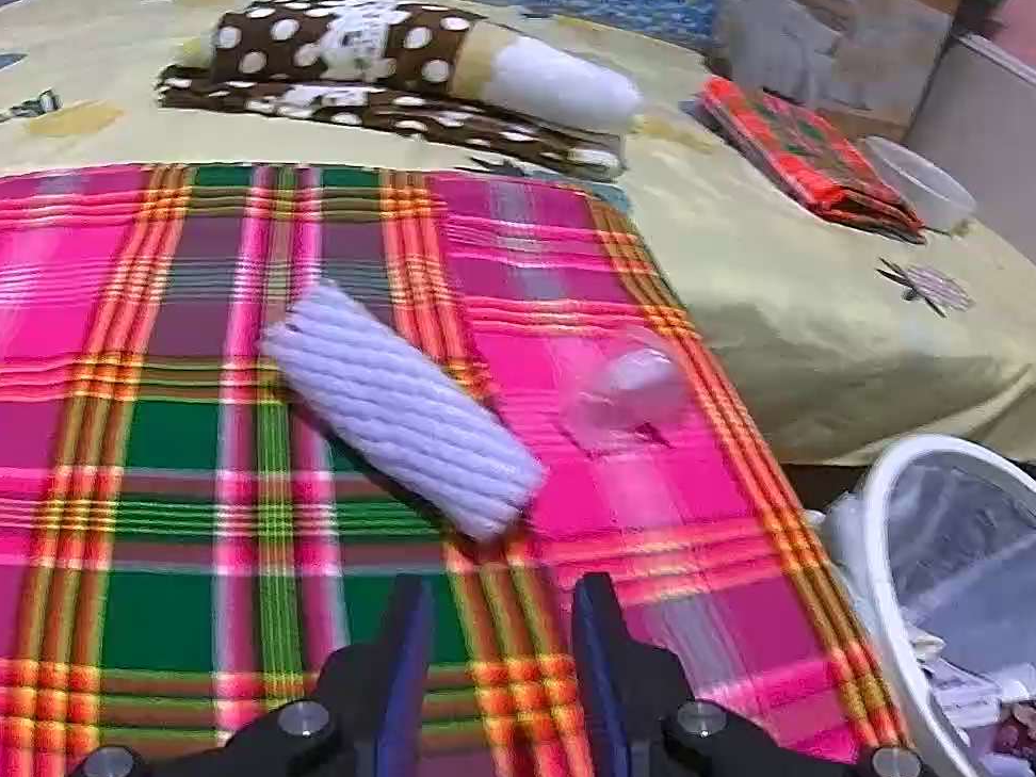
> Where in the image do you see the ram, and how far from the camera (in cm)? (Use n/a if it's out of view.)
n/a
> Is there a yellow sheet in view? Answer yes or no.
yes
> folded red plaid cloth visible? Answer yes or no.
yes
